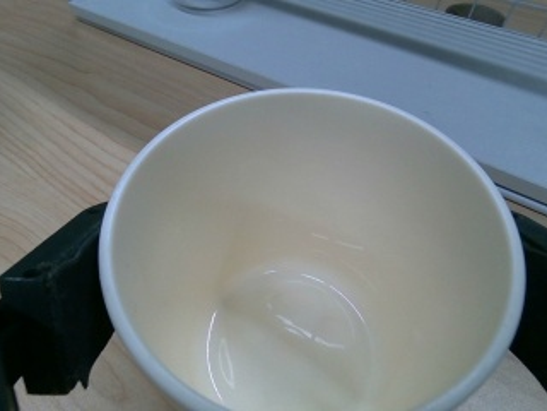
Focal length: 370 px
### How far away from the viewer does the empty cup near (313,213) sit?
119 mm.

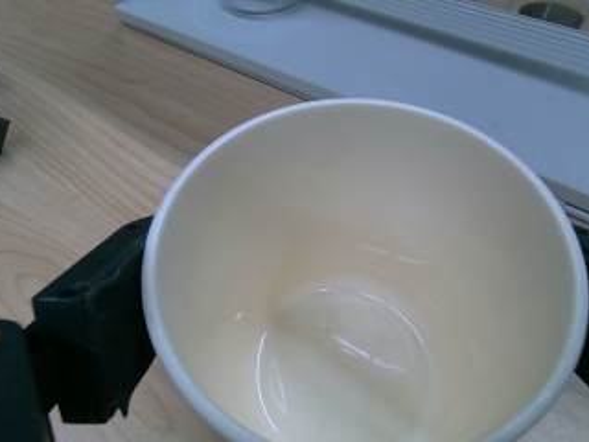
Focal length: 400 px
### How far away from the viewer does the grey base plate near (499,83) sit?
227 mm.

